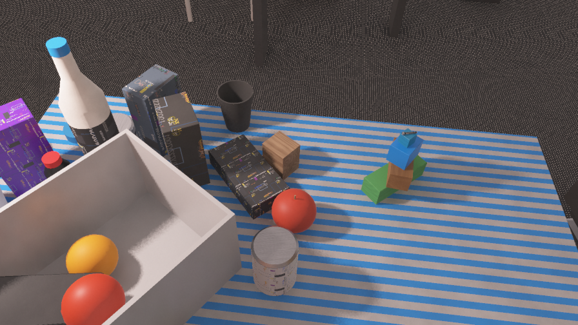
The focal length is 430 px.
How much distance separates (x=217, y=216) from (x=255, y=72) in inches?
68.37

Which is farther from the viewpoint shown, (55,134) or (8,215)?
(55,134)

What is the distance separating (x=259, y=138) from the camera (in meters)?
0.958

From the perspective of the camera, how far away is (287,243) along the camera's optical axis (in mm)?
667

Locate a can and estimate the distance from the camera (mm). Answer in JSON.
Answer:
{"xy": [275, 260], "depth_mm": 648}

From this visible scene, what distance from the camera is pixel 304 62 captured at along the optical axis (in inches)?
93.47

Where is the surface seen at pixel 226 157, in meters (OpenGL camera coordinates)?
(-0.126, 0.010, -0.867)

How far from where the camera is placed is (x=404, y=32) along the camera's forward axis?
8.484 feet

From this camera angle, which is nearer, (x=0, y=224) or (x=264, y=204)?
(x=0, y=224)

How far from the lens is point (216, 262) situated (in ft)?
2.180

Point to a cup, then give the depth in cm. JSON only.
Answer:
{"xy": [237, 111], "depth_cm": 90.7}

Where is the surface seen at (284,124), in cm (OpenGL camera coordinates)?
(-1.1, 8.8, -99.0)

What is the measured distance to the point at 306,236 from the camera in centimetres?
80.2

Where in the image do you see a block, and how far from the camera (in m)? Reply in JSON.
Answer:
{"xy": [282, 154], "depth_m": 0.836}

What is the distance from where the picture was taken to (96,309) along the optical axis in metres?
0.579

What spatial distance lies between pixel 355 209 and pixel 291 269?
8.82 inches

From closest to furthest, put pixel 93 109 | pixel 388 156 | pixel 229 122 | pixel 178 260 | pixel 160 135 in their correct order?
1. pixel 178 260
2. pixel 93 109
3. pixel 388 156
4. pixel 160 135
5. pixel 229 122

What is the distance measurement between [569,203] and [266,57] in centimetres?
159.5

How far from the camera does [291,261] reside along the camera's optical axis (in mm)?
651

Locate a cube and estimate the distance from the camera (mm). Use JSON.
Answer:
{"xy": [407, 138], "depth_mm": 769}

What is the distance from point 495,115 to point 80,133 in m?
1.962
